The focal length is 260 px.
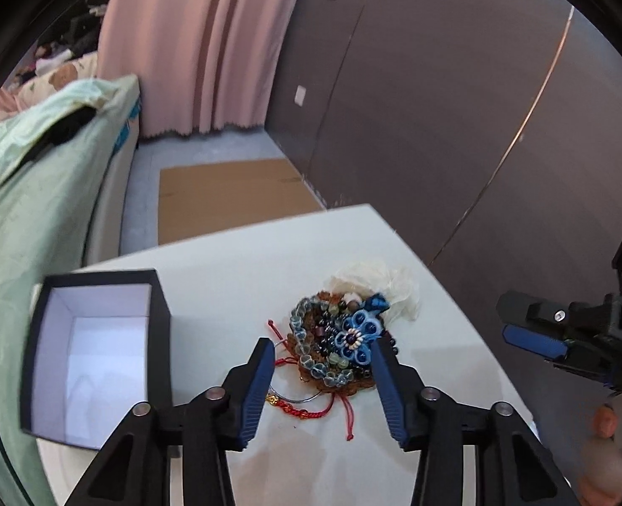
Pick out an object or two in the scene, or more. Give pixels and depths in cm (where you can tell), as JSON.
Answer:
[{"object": "white fabric flower", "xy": [382, 283], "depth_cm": 24.2}, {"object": "white table", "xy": [243, 274], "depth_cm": 22.8}, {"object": "open black box", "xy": [94, 355]}, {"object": "dark wall", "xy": [445, 110], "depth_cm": 52.1}, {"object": "red cord", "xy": [319, 409]}, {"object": "pale green cover", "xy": [38, 186]}]

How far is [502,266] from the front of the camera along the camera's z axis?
46.5cm

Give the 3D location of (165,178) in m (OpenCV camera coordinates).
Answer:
(-0.656, -0.347, 1.008)

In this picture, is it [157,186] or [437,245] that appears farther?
[157,186]

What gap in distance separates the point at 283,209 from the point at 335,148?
0.316 m

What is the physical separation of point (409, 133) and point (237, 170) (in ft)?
2.674

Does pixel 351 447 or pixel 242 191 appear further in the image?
pixel 242 191

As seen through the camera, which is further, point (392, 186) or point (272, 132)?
point (272, 132)

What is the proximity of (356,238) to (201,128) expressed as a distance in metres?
1.393

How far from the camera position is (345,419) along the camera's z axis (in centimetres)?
15.8

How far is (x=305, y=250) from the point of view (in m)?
0.265

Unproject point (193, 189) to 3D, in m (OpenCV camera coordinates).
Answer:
(-0.494, -0.278, 0.995)

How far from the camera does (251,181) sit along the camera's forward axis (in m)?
1.113

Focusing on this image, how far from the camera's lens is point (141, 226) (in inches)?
31.19

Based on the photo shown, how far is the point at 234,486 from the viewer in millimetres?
108

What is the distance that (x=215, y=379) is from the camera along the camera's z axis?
0.520 ft

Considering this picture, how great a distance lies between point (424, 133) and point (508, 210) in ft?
0.995

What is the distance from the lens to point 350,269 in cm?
24.7
